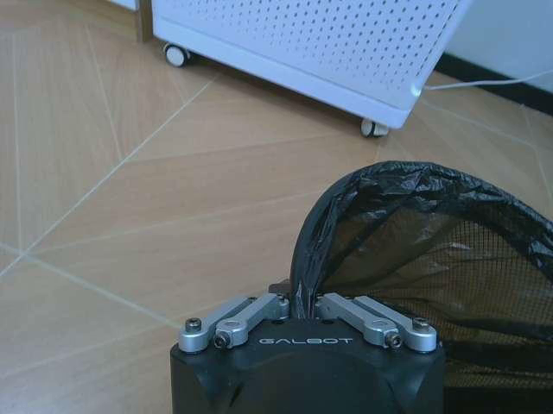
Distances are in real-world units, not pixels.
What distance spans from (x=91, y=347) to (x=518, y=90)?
1238mm

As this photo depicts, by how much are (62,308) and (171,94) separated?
0.450 metres

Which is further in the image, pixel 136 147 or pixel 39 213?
pixel 136 147

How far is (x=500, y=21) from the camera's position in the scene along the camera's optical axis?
92.3 cm

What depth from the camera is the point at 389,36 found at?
1.856 ft

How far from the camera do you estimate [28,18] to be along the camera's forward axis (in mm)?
719

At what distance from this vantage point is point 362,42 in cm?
58.7

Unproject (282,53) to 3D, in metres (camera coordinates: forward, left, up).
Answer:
(0.647, -0.008, 0.301)

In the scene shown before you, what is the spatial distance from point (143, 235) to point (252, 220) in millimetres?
159

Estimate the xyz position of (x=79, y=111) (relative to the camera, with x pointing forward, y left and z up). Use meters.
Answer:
(0.586, 0.344, 0.173)

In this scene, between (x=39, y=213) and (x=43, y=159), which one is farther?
(x=43, y=159)

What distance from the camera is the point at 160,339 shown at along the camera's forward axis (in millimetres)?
389

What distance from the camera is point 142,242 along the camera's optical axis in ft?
1.510

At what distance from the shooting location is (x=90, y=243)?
441mm

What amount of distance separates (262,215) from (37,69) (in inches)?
20.05

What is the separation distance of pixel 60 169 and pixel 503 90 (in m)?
1.171

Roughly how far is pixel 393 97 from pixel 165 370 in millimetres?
578

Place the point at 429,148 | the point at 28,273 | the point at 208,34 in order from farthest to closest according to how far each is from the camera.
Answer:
the point at 429,148, the point at 208,34, the point at 28,273

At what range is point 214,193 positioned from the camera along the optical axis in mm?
543

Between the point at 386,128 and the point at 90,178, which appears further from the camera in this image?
the point at 386,128

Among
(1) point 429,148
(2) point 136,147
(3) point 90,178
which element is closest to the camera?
(3) point 90,178

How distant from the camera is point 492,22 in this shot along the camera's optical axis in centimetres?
92.9

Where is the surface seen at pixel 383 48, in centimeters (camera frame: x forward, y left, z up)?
(58.2, -18.1, 28.0)
